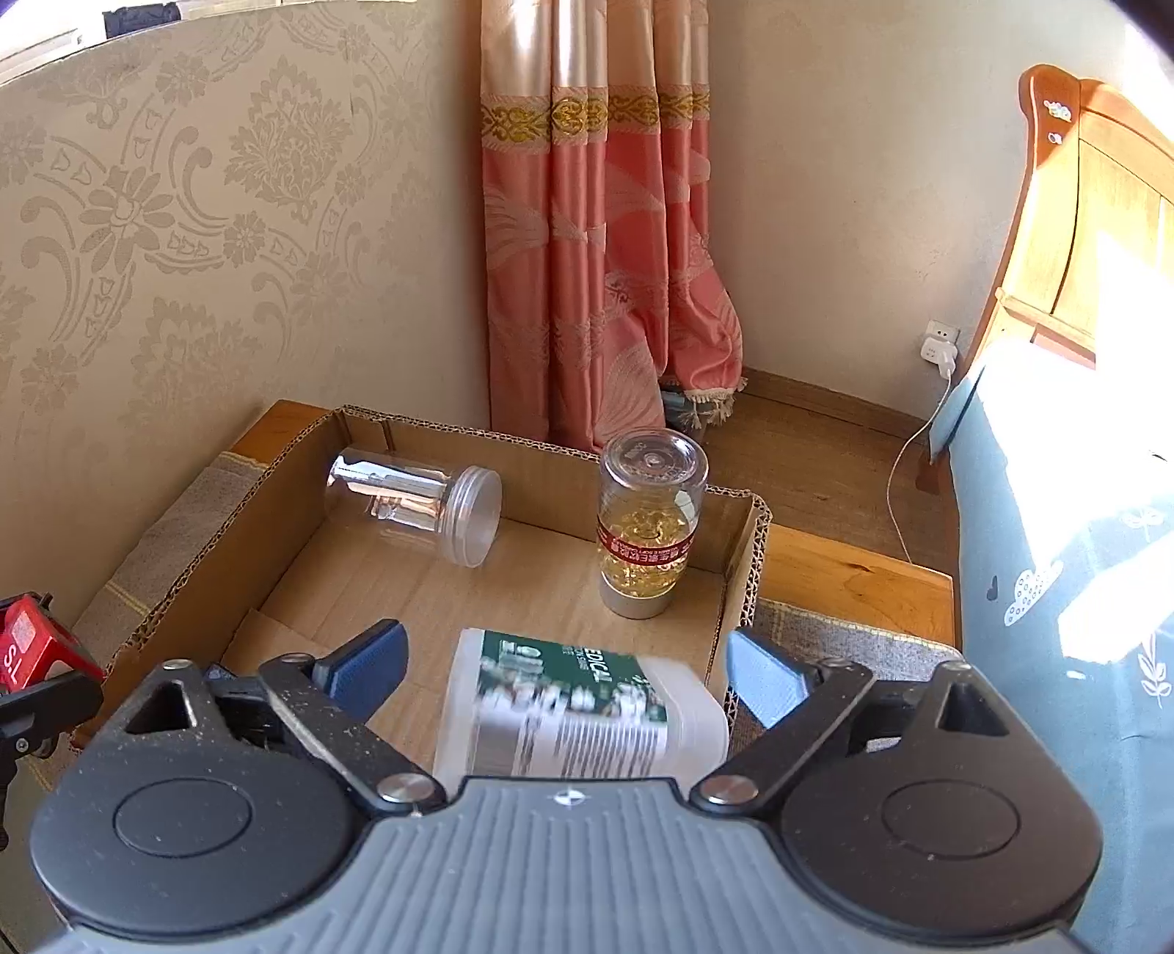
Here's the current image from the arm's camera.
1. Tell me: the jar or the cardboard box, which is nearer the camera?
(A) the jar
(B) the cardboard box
B
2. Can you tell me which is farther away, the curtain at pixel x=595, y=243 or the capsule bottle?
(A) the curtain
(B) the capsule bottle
A
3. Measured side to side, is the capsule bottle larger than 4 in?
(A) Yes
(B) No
B
